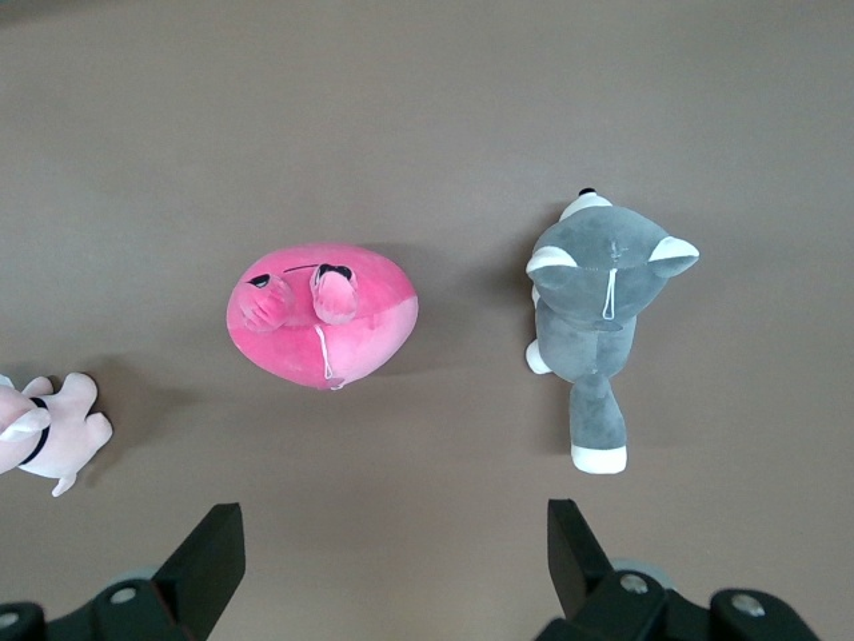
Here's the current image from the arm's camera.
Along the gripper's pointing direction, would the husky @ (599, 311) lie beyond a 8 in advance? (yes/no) yes
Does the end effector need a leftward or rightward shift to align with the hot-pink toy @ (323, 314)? left
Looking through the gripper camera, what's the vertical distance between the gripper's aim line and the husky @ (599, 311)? up: 1.4 in
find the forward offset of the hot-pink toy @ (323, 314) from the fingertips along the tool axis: 10.4 in
